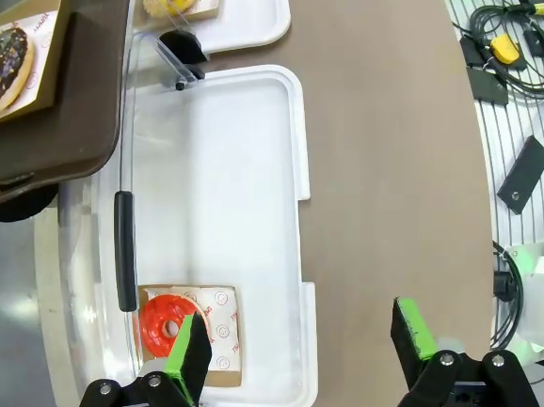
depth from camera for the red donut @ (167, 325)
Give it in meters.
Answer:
0.394 meters.
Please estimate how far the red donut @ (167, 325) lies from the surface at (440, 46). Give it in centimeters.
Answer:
Estimated: 53.8 centimeters.
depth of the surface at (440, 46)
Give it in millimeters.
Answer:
419 millimeters.
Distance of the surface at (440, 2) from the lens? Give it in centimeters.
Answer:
Maybe 42.4 centimeters.
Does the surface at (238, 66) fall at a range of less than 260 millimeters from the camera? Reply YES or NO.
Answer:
NO.
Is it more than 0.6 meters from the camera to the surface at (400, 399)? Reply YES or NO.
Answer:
NO.
